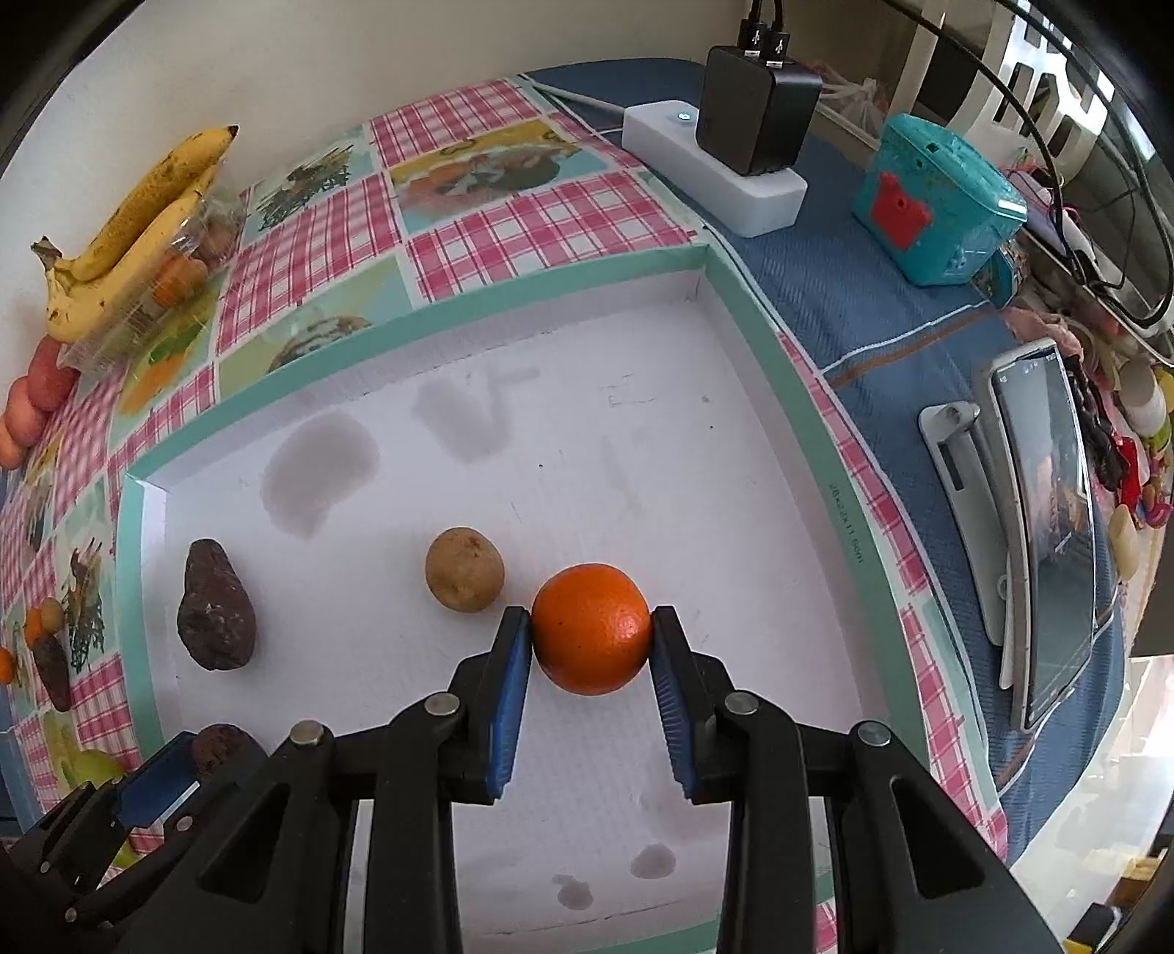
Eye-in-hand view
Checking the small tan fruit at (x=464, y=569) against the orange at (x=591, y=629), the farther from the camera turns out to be the small tan fruit.
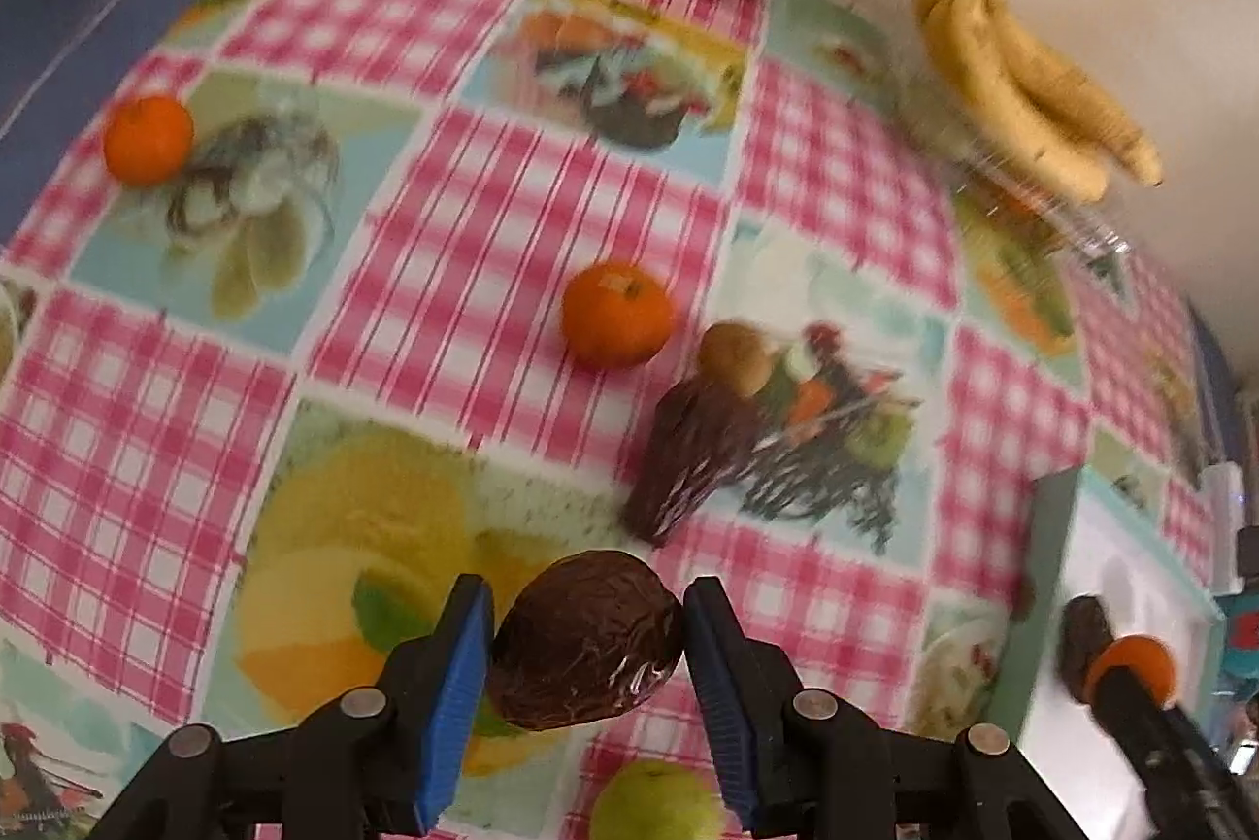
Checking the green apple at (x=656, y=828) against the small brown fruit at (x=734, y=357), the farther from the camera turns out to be the small brown fruit.
